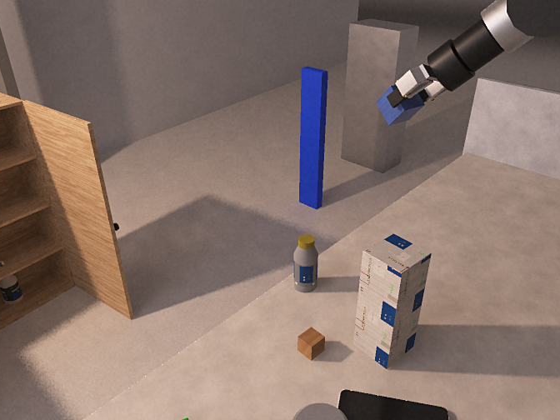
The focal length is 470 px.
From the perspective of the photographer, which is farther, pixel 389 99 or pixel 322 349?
pixel 322 349

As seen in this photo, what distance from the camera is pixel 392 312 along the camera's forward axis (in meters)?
0.687

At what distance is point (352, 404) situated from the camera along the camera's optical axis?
2.230ft

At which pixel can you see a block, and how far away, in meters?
(311, 343), 0.751 meters

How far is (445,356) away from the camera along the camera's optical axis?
0.763 m

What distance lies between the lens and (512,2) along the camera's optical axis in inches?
21.22

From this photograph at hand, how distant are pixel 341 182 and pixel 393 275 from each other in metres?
2.074

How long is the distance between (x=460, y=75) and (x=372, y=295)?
1.099ft

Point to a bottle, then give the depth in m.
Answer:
(305, 264), 0.869 m

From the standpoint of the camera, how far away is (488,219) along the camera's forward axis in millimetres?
1126

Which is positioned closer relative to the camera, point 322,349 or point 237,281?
point 322,349

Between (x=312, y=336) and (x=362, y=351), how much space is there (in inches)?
3.51

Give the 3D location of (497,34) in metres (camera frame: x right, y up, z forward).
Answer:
(0.268, 0.216, 0.571)

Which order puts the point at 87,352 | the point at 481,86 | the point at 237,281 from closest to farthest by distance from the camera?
1. the point at 481,86
2. the point at 87,352
3. the point at 237,281

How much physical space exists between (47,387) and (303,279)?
1.076m

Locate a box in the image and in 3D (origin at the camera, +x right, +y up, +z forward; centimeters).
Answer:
(390, 298), at (16.0, -12.9, 68.0)

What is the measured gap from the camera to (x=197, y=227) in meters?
2.306

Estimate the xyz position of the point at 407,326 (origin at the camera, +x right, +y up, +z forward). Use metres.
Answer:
(0.200, -0.182, 0.732)

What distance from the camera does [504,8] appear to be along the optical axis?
0.561m

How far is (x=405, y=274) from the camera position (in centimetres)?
65.3
